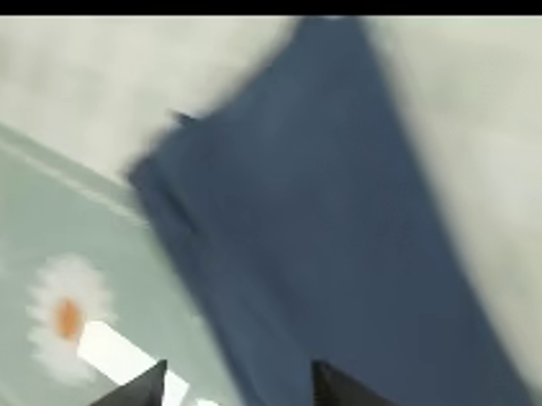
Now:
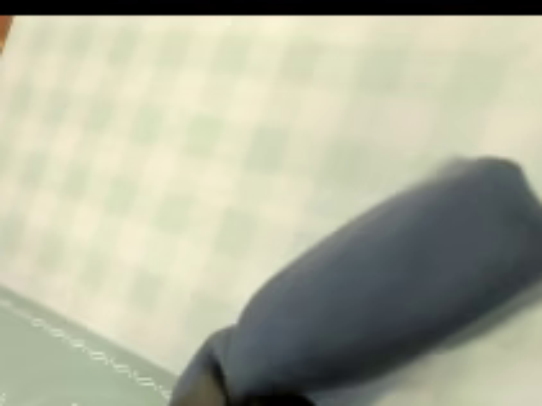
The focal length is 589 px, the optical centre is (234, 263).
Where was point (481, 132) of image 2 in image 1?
out of view
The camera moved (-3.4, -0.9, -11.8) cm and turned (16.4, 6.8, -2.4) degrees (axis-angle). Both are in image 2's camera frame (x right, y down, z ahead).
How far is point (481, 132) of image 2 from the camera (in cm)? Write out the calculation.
Same point in image 1: out of view, so can't triangulate
Estimated depth ≈ 42.7 cm
